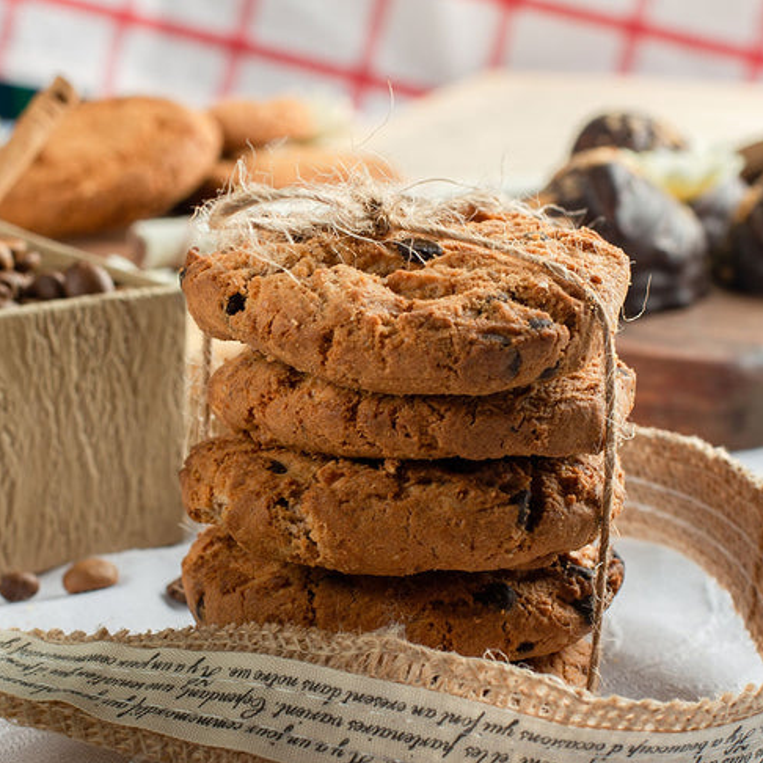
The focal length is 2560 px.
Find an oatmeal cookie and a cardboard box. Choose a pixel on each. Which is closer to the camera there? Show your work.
Oatmeal cookie: pixel (413, 303), depth ≈ 36.4 cm
Cardboard box: pixel (8, 434), depth ≈ 44.1 cm
Compare the depths: 36.4 < 44.1
Closer to the camera: oatmeal cookie
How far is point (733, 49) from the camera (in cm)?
79.7
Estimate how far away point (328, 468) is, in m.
0.374
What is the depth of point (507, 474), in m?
0.372
